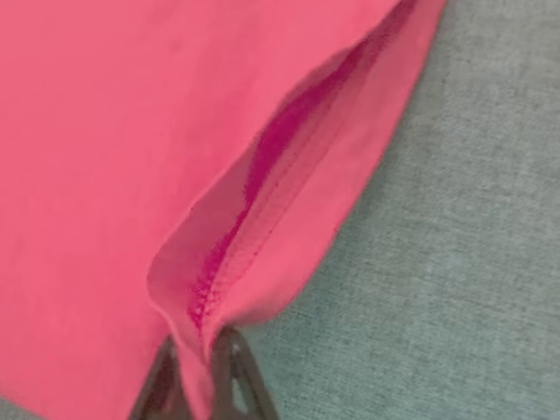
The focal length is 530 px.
Operator: From where the camera stands, is the point at (181, 25) or the point at (510, 325) closer?
Robot: the point at (510, 325)
Operator: What is the direct line distance between the point at (181, 25) and the point at (211, 167)?
Robot: approx. 5.4 cm
Operator: Distance of the point at (225, 135) from the lens?
Robot: approx. 15.9 cm
Operator: Say how far the point at (62, 228) is from the point at (225, 135).
Robot: approx. 5.4 cm
Operator: What's the distance from my viewpoint to the point at (62, 228)?
Robot: approx. 14.7 cm
Operator: If you measured straight from the point at (510, 325) to the point at (521, 230) with a ruler, what would you get?
Robot: approx. 2.7 cm
Operator: distance from camera to the point at (521, 230)?
Robot: approx. 16.0 cm
